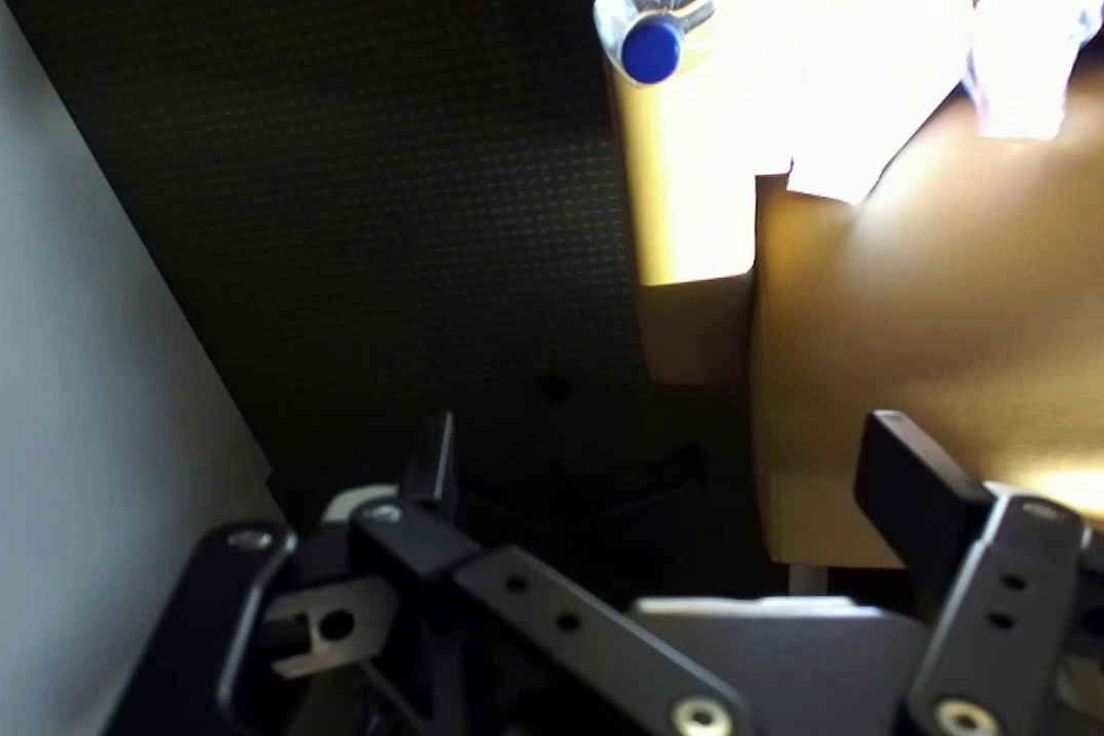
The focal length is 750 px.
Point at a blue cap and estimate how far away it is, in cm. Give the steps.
Position in the image: (654, 39)
Endpoints: (624, 41), (680, 55)
Apparent size = √((680 − 624)² + (55 − 41)²) = 58 px
Actual size ≈ 2.9 cm
Depth = focal length × actual size ÷ apparent size = 750 × 2.9 ÷ 58 = 37.5 cm
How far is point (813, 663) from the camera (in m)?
0.088
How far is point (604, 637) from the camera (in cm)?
8.5
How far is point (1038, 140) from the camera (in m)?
0.631
